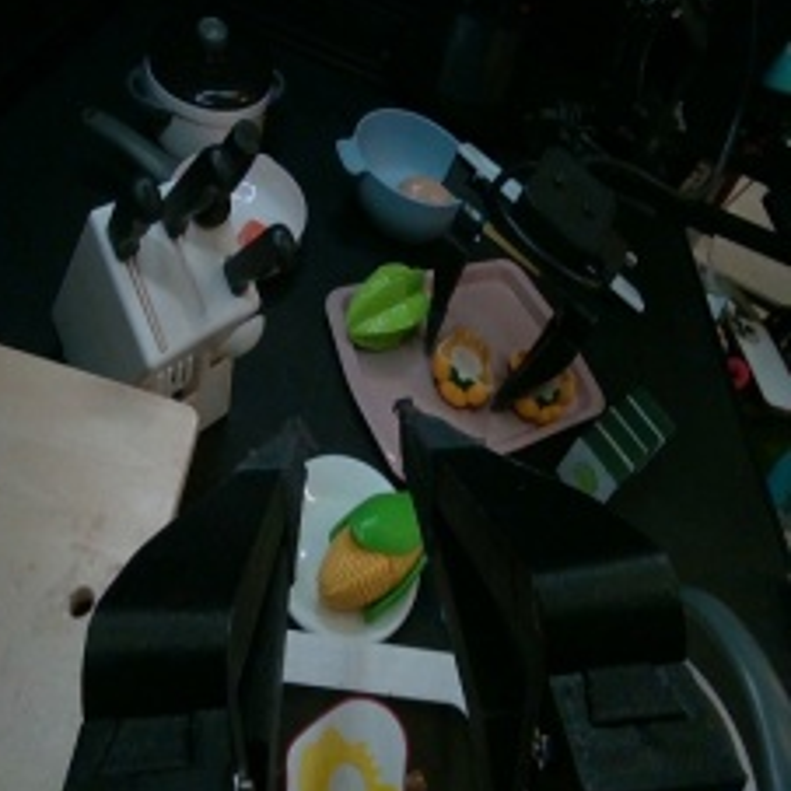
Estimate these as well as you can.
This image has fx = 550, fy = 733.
A list sorted from nearest to farthest from the camera puts the squash before the white knife block at (169, 253). Is that order correct or wrong?
wrong

Would the squash take up less of the picture if it were relocated to the white knife block at (169, 253)'s position?
no

